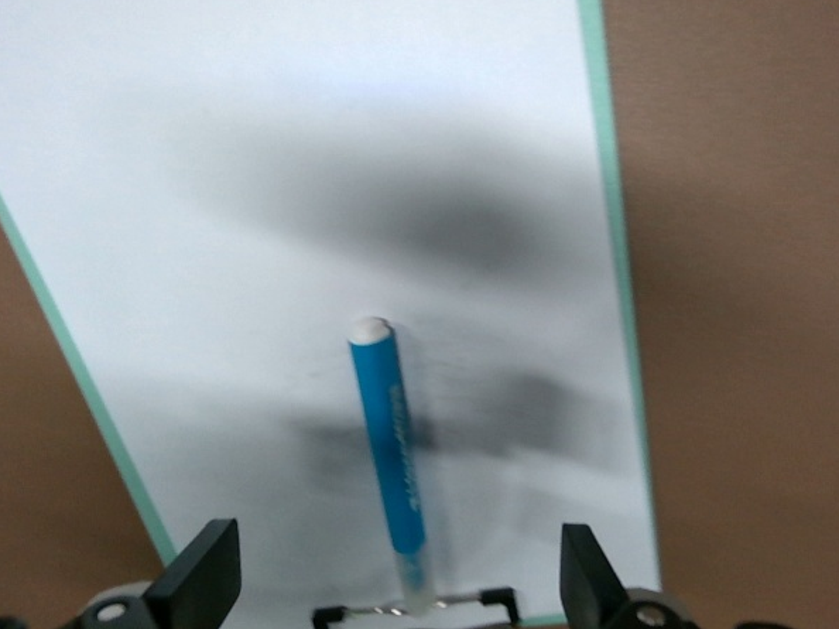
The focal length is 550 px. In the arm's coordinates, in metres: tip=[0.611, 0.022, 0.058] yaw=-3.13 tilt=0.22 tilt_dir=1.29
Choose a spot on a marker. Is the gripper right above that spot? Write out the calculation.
Marker: pixel (389, 448)
Going straight down, the gripper lands at: (422, 437)
Offset right in the image ≈ -0.012 m
Offset up in the image ≈ 0.002 m
Image right, in the arm's axes = (cos(yaw), sin(yaw)) = (cos(-3.13), sin(-3.13)) = (-1.000, -0.012)
Image up, in the arm's axes = (-sin(yaw), cos(yaw)) = (0.012, -1.000)
Move = offset right × image right + offset up × image up = -0.012 × (-1.000, -0.012) + 0.002 × (0.012, -1.000) = (0.012, -0.002) m
Target = tip + move = (0.611, 0.022) + (0.012, -0.002) = (0.623, 0.020) m
Length of the move = √(0.012² + (-0.002)²) = 0.012 m
Lined up (within 0.02 m)? 0.012 < 0.02, so yes
